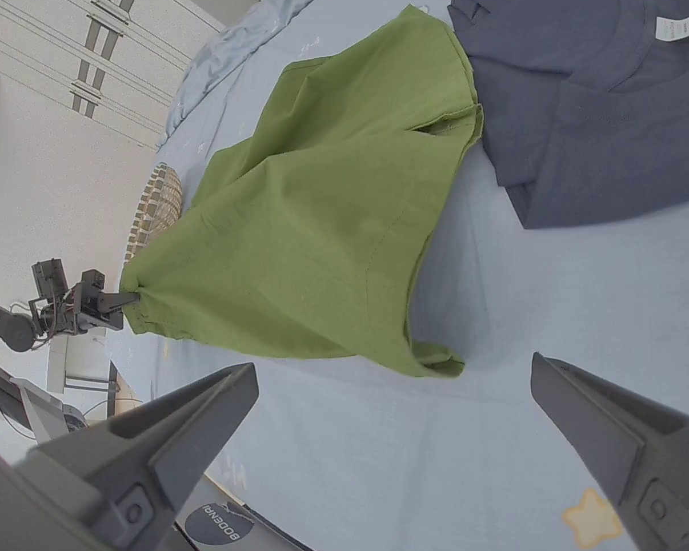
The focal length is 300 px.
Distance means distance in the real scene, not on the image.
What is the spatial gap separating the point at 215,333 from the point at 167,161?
36.99 inches

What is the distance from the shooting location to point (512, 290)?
15.8 cm

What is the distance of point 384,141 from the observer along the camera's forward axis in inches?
7.19

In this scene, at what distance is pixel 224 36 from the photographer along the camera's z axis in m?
0.72

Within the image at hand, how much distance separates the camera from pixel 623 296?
0.11 metres

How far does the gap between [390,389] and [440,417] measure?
0.132ft

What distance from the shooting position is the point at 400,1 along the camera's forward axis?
0.29m

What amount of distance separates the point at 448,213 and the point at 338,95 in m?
0.20

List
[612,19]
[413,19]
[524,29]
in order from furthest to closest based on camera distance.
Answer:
[413,19] → [524,29] → [612,19]

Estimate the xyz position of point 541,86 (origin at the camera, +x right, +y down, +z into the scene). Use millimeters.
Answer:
(136, -128, 150)

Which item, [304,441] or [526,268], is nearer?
[526,268]

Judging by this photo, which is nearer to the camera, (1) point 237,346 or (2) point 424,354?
(2) point 424,354

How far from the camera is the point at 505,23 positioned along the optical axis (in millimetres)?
173

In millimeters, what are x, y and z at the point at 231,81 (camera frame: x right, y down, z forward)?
(-331, -519, 691)

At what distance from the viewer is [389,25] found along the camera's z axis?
0.807ft

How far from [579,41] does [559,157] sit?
0.345 feet

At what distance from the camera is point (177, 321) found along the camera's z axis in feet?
1.28

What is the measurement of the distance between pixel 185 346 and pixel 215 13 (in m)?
1.45

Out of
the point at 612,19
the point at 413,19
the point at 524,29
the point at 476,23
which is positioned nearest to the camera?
the point at 612,19

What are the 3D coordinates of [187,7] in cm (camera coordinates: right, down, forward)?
(-77.6, -116.2, 93.7)

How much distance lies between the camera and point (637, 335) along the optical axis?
0.11 meters

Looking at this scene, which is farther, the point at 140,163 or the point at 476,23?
the point at 140,163

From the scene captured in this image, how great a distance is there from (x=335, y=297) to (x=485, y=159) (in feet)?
0.46
